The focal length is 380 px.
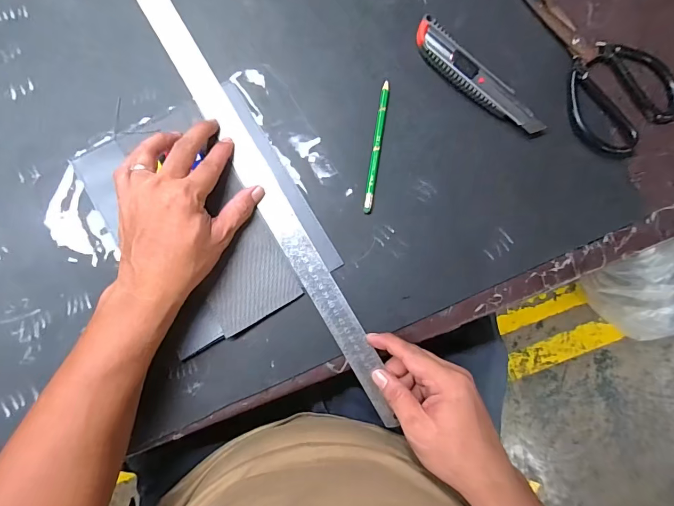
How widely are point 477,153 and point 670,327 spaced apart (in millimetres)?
1052

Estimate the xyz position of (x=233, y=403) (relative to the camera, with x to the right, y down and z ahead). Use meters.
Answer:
(-0.098, 0.142, 0.365)

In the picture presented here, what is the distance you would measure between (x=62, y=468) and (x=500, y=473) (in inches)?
12.68

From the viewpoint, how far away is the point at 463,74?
396mm

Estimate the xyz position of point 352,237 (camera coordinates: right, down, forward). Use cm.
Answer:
(1.6, -1.5, 38.3)

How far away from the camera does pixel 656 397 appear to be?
1188 mm

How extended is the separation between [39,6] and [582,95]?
0.564 meters

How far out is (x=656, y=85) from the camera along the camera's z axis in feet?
1.382

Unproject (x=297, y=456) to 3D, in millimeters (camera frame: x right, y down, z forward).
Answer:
(-33, 172, 325)

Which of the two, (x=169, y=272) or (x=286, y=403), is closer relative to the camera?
(x=169, y=272)

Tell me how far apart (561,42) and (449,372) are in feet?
1.243

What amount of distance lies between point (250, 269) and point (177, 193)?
0.320ft

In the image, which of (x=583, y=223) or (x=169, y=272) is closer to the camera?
(x=169, y=272)

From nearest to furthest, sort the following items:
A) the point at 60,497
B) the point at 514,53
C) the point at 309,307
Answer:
the point at 60,497 → the point at 309,307 → the point at 514,53

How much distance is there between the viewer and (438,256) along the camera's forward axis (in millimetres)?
387

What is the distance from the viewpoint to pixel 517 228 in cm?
39.5

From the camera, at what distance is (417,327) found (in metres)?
0.382

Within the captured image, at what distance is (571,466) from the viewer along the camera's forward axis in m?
1.152

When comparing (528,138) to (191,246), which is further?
(528,138)

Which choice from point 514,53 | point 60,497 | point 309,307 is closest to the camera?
point 60,497

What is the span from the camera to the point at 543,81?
40.8 centimetres

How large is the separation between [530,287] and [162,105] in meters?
0.416

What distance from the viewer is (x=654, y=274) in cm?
100.2
